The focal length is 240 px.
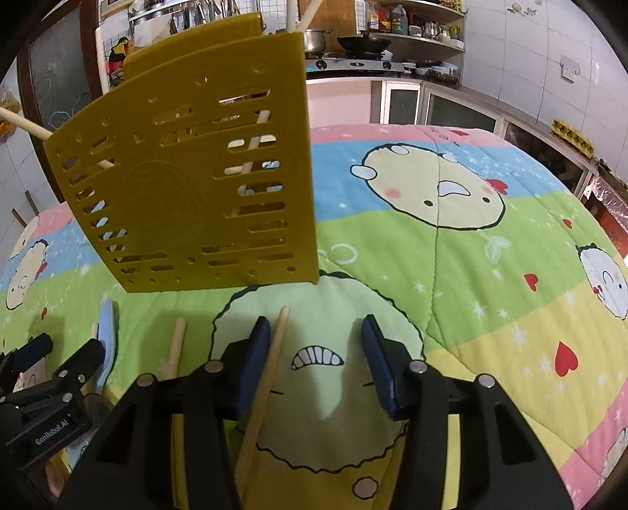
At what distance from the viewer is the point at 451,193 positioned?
19.1cm

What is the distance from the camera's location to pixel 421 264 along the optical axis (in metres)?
0.148

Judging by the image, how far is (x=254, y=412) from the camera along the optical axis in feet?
0.310

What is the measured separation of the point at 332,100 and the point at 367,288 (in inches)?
46.06

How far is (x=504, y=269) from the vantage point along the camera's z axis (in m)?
0.133

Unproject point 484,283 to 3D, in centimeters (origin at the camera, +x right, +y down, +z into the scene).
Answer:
(11.1, 1.7, 13.0)

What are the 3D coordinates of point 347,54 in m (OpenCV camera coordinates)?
(0.189, -1.177, 1.027)

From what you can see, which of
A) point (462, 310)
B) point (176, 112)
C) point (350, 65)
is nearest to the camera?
point (176, 112)

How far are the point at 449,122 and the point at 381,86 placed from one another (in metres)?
0.450

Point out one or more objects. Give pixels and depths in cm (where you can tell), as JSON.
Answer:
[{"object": "chopstick", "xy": [271, 368], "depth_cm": 11.0}, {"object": "spatula", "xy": [105, 325]}]

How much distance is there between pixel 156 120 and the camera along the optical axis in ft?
0.235

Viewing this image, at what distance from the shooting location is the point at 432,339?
11.5 cm

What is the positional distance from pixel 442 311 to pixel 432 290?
16mm

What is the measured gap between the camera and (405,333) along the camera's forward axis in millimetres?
120

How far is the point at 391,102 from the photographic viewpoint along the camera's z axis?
1.097 m

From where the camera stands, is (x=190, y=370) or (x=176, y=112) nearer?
(x=176, y=112)

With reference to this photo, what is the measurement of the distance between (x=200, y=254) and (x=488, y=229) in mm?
209

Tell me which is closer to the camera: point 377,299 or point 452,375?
point 452,375
